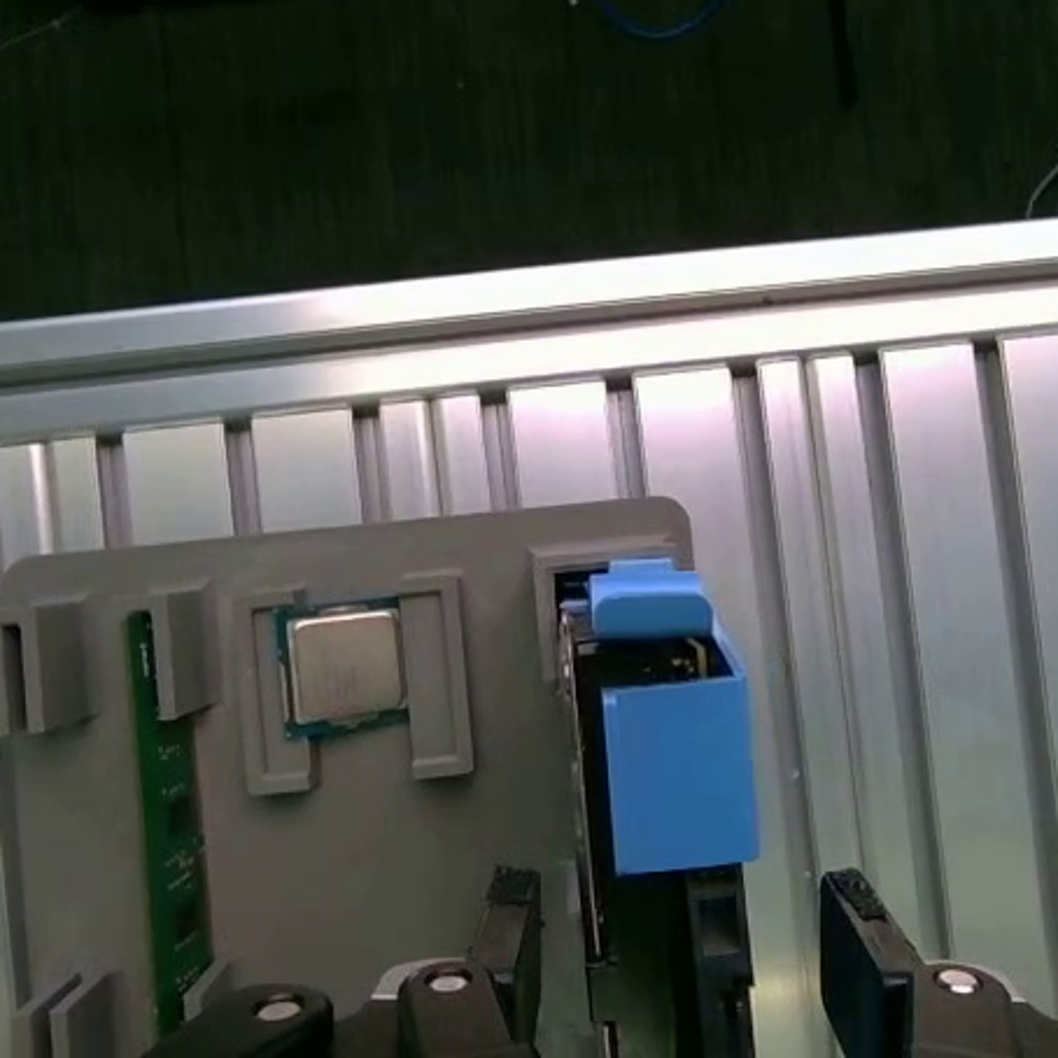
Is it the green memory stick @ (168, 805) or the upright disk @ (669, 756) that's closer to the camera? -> The upright disk is nearer.
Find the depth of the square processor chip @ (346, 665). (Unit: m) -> I'd estimate 0.266 m.
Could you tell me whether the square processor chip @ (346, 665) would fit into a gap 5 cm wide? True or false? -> True.
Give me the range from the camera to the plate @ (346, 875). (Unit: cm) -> Approximately 27.3 cm.
